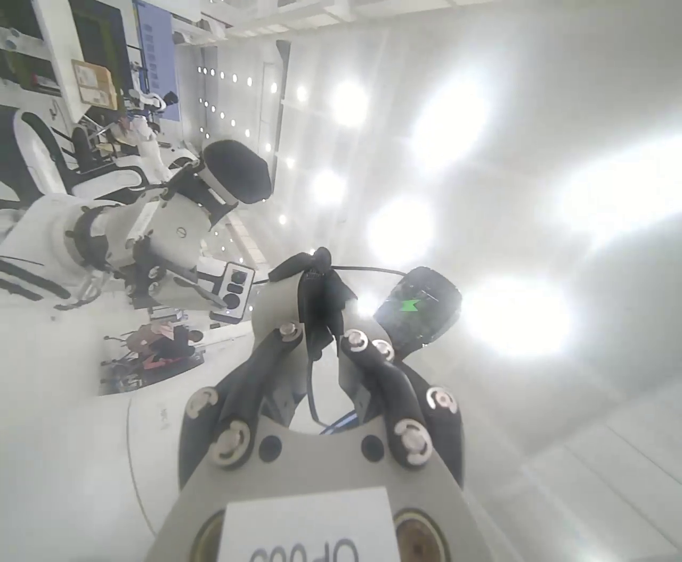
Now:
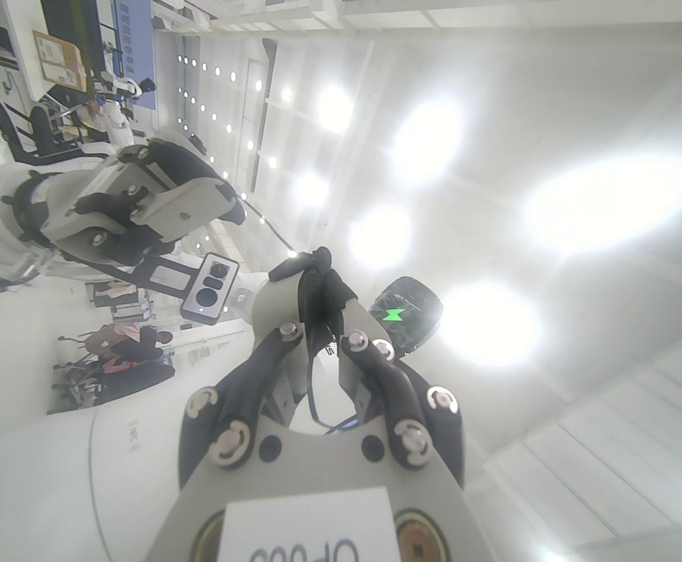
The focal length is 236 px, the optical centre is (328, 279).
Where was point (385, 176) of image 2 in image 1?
[403, 168]
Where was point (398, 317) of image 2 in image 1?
[414, 308]
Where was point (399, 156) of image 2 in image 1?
[418, 146]
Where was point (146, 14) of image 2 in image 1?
[167, 30]
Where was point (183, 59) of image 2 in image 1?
[202, 70]
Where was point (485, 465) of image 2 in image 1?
[521, 467]
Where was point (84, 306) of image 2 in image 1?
[124, 308]
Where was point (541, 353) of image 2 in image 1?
[582, 347]
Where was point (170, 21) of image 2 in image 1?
[189, 34]
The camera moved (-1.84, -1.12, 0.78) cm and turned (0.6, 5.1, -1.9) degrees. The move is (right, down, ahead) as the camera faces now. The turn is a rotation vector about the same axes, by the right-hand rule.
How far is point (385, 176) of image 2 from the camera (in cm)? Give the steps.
Same point in image 1: (403, 168)
Lens distortion: small
Without the rotation = (403, 168) rotated by (-0.6, -5.1, 1.9) degrees = (384, 176)
Disparity in x = 384 − 385 = -1 px, too small to triangulate
Depth ≈ 391.9 cm
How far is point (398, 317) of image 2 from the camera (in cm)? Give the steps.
Same point in image 1: (414, 308)
Lens distortion: small
Without the rotation = (414, 308) rotated by (-0.6, -5.1, 1.9) degrees = (390, 312)
Disparity in x = 390 − 398 = -8 px, too small to triangulate
Depth ≈ 58.0 cm
